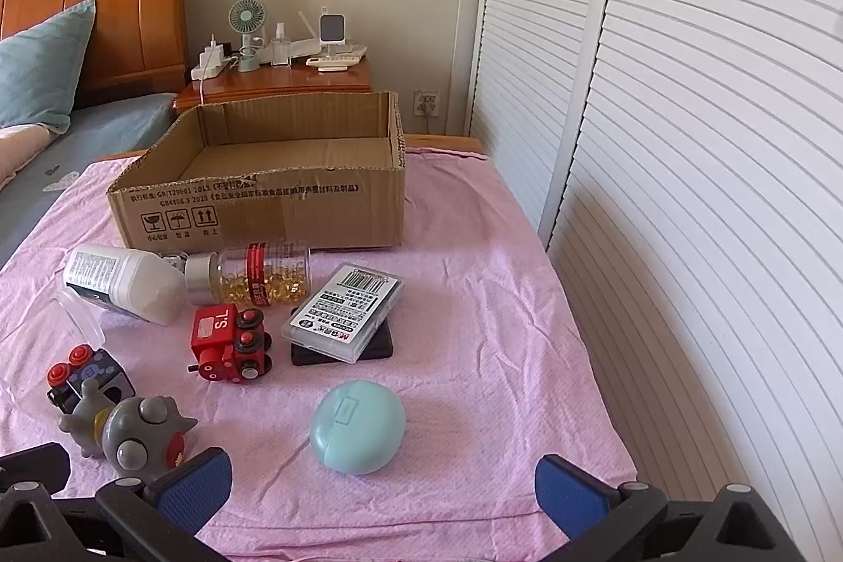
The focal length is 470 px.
For a two-finger grasp, how wide is the teal oval case near 356,427, in m? Roughly is fine. -> 0.05 m
What's the distance from my viewpoint to the teal oval case near 356,427, in m? Roughly is fine. -> 0.25 m
